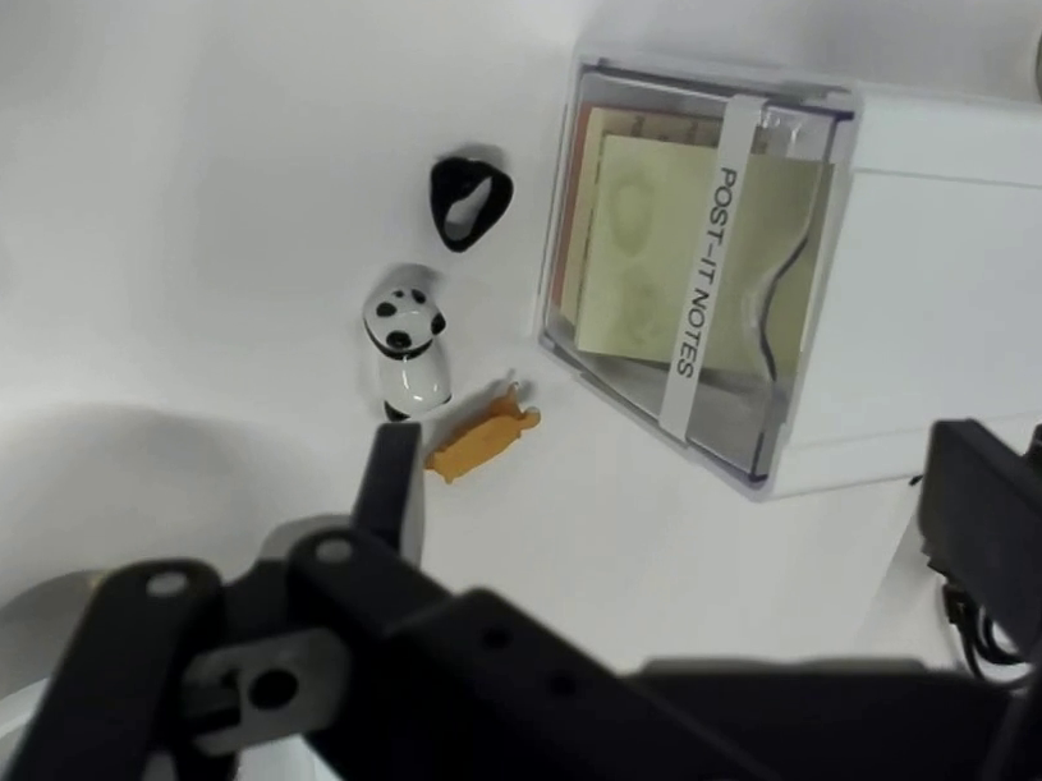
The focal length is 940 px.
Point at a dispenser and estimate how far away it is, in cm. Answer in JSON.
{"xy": [827, 283], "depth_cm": 23.1}
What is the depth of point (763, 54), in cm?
37.1
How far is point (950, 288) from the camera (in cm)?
25.3
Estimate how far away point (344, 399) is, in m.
0.343
